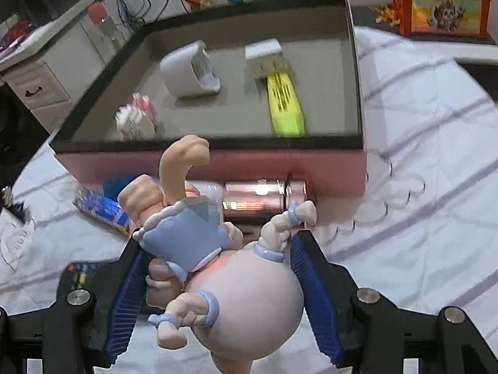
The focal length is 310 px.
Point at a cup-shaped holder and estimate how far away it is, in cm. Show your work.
Position in the image: (189, 69)
Edge pixels: (178, 49), (198, 97)
Span in pixels = sqrt((198 - 178)**2 + (97 - 49)**2) = 52 px
Real span ~ 5.6 cm
Distance from the camera = focal length * real span / span in pixels = 310 * 5.6 / 52 = 33.4 cm
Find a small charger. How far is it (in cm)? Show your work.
Position in the image: (265, 58)
Edge pixels: (246, 64), (283, 52)
Span in pixels = sqrt((283 - 246)**2 + (64 - 52)**2) = 39 px
Real span ~ 3.8 cm
Distance from the camera = focal length * real span / span in pixels = 310 * 3.8 / 39 = 30.2 cm
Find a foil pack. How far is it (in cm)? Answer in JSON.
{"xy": [102, 209], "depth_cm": 26.2}
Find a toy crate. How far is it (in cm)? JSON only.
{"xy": [445, 11], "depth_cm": 69.5}
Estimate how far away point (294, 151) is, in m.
0.19
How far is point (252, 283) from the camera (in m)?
0.08
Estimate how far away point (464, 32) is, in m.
0.71
